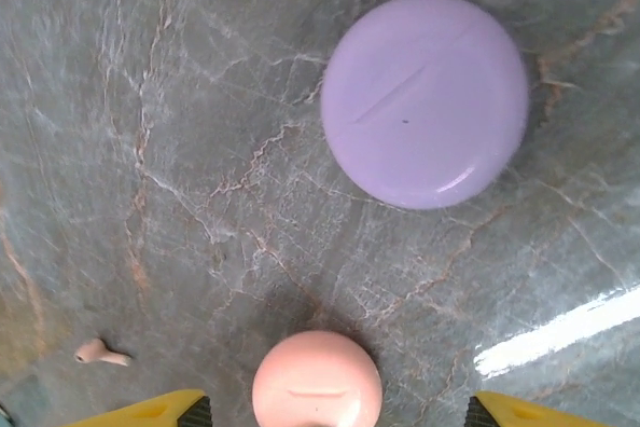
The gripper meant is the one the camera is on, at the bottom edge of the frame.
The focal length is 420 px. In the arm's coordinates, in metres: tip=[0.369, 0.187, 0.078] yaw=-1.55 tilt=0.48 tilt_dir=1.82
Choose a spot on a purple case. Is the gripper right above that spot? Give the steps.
Purple case: pixel (425, 99)
Going straight down, the gripper lands at: (420, 272)
Offset right in the picture ≈ 0.001 m
Offset up in the picture ≈ 0.059 m
Picture right, in the arm's axes = (cos(yaw), sin(yaw)) = (cos(-1.55), sin(-1.55)) = (0.021, -1.000)
Picture up, in the arm's axes = (-sin(yaw), cos(yaw)) = (1.000, 0.021)
Move = offset right · picture right + offset up · picture up = 0.001 · (0.021, -1.000) + 0.059 · (1.000, 0.021) = (0.059, 0.000) m
Target = tip + move = (0.369, 0.187) + (0.059, 0.000) = (0.428, 0.187) m
Distance to move = √(0.059² + 0.000²) = 0.059 m
Lined up (within 0.02 m)? 0.059 ≥ 0.02, so no
